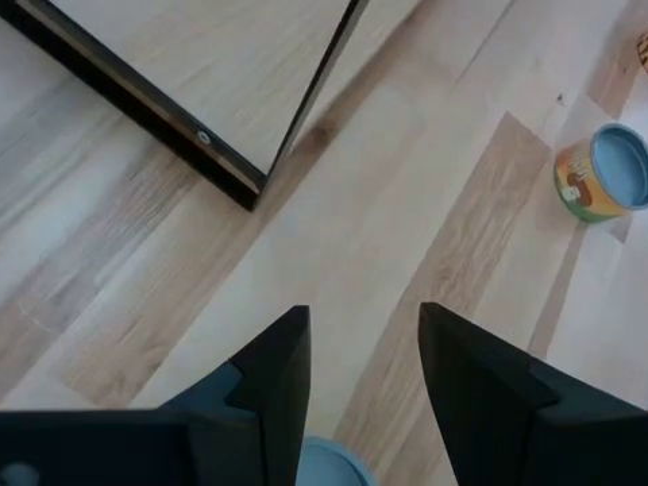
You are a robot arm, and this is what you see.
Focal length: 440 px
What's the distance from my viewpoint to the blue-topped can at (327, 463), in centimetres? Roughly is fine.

17 cm

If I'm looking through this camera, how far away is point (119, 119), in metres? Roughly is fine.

0.23 m

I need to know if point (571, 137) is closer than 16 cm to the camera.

nope

